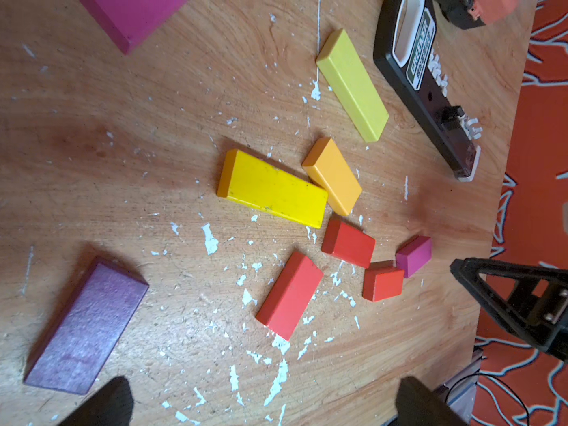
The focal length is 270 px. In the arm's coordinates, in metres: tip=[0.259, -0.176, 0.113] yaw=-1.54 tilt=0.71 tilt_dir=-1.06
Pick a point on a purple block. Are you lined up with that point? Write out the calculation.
Purple block: pixel (75, 345)
Going straight down, the gripper lands at: (169, 302)
Error right in the picture ~ -0.050 m
Error up in the picture ~ -0.004 m
Picture right, in the arm's axes = (cos(yaw), sin(yaw)) = (cos(-1.54), sin(-1.54)) = (0.031, -1.000)
Picture up, in the arm's axes = (-sin(yaw), cos(yaw)) = (1.000, 0.031)
Move = error right * picture right + error up * picture up = -0.050 * (0.031, -1.000) + (-0.004) * (1.000, 0.031) = (-0.006, 0.050) m
Target = tip + move = (0.259, -0.176) + (-0.006, 0.050) = (0.253, -0.126) m
Distance to move = sqrt((-0.006)**2 + 0.050**2) = 0.050 m
Lined up (within 0.02 m)? 0.050 >= 0.02, so no
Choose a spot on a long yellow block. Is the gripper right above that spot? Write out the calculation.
Long yellow block: pixel (254, 183)
Going straight down, the gripper lands at: (169, 302)
Error right in the picture ~ 0.054 m
Error up in the picture ~ 0.068 m
Picture right, in the arm's axes = (cos(yaw), sin(yaw)) = (cos(-1.54), sin(-1.54)) = (0.031, -1.000)
Picture up, in the arm's axes = (-sin(yaw), cos(yaw)) = (1.000, 0.031)
Move = error right * picture right + error up * picture up = 0.054 * (0.031, -1.000) + 0.068 * (1.000, 0.031) = (0.070, -0.052) m
Target = tip + move = (0.259, -0.176) + (0.070, -0.052) = (0.329, -0.228) m
Distance to move = sqrt(0.070**2 + (-0.052)**2) = 0.087 m
Lined up (within 0.02 m)? 0.087 >= 0.02, so no
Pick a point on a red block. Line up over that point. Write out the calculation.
Red block: pixel (291, 293)
Going straight down, the gripper lands at: (169, 302)
Error right in the picture ~ 0.090 m
Error up in the picture ~ -0.011 m (measured parallel to the ground, though from here the point appears above the landing spot)
Picture right, in the arm's axes = (cos(yaw), sin(yaw)) = (cos(-1.54), sin(-1.54)) = (0.031, -1.000)
Picture up, in the arm's axes = (-sin(yaw), cos(yaw)) = (1.000, 0.031)
Move = error right * picture right + error up * picture up = 0.090 * (0.031, -1.000) + (-0.011) * (1.000, 0.031) = (-0.008, -0.090) m
Target = tip + move = (0.259, -0.176) + (-0.008, -0.090) = (0.251, -0.266) m
Distance to move = sqrt((-0.008)**2 + (-0.090)**2) = 0.090 m
Lined up before the move (within 0.02 m)? 0.090 >= 0.02, so no
